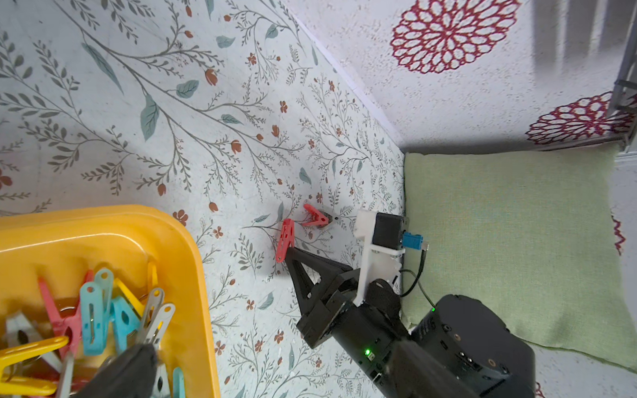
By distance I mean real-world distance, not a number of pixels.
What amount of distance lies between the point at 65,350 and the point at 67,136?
0.476 ft

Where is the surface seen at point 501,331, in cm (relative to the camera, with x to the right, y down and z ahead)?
(13.7, 9.5, 22.2)

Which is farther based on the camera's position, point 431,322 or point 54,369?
point 431,322

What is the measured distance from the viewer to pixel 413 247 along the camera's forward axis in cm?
26.9

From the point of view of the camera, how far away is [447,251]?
64.6 centimetres

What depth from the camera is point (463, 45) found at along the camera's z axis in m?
0.49

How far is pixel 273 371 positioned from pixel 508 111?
674mm

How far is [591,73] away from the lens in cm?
53.9

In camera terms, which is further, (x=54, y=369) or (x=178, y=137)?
(x=178, y=137)

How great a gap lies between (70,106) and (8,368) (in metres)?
0.17

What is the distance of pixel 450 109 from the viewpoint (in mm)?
648

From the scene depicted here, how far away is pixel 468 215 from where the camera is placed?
64.2 centimetres

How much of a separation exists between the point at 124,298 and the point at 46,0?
0.726 ft

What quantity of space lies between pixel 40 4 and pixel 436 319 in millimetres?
377

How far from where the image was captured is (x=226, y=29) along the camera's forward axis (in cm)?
30.7

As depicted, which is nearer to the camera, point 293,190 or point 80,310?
point 80,310

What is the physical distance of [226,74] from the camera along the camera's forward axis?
0.30 m

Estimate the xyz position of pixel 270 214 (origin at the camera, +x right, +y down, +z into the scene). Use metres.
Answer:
(-0.066, 0.020, 0.338)

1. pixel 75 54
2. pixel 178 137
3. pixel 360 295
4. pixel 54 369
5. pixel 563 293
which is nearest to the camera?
pixel 54 369

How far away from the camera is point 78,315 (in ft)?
0.52

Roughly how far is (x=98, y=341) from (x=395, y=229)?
0.26m

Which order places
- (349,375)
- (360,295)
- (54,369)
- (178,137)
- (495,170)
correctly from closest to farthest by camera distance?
(54,369), (178,137), (360,295), (349,375), (495,170)

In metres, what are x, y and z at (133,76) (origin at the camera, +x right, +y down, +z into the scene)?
(-0.166, -0.104, 0.217)
